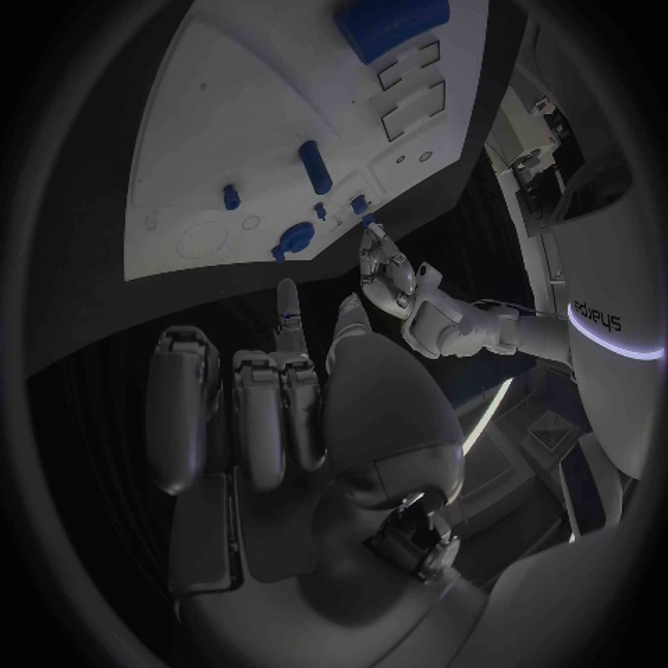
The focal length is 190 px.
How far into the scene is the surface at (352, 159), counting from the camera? 18 centimeters from the camera.
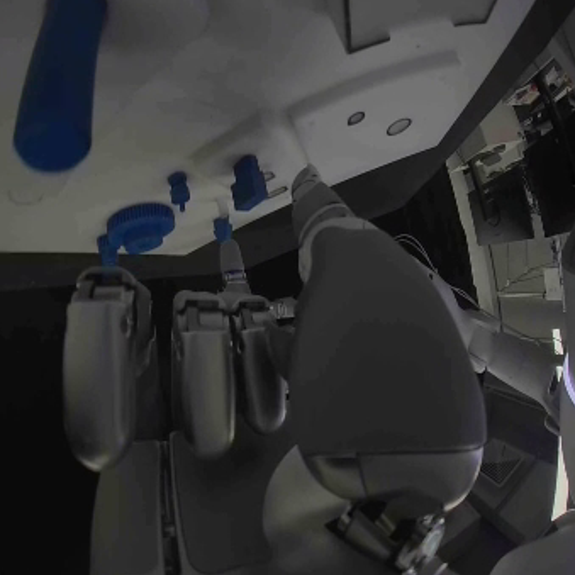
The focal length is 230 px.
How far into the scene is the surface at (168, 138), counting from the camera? 10 centimeters from the camera.
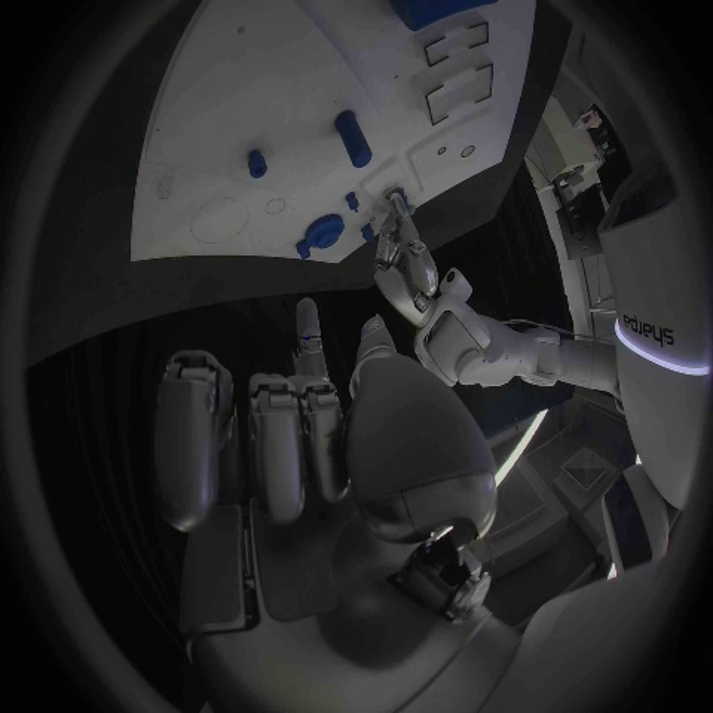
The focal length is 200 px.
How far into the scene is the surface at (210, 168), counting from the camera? 10 centimeters from the camera.
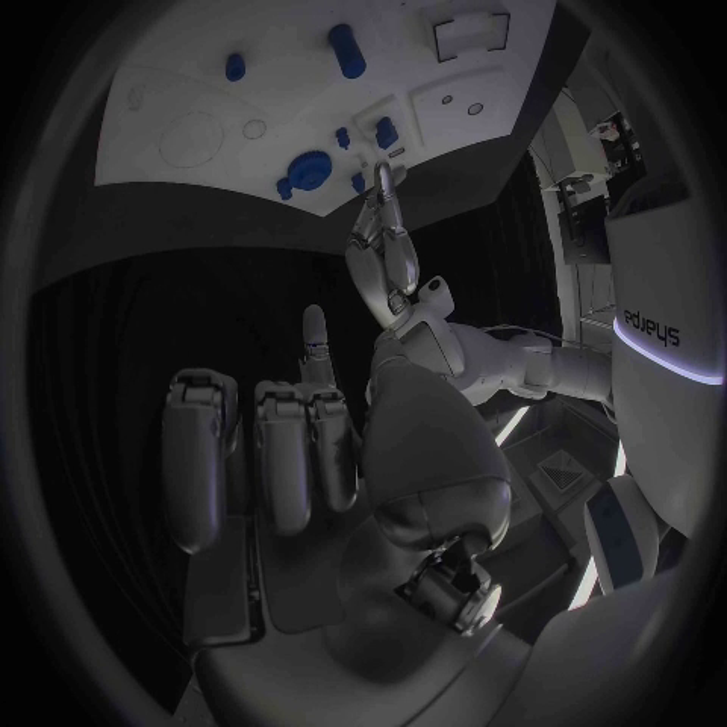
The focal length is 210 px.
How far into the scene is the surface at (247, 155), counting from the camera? 16 centimeters from the camera.
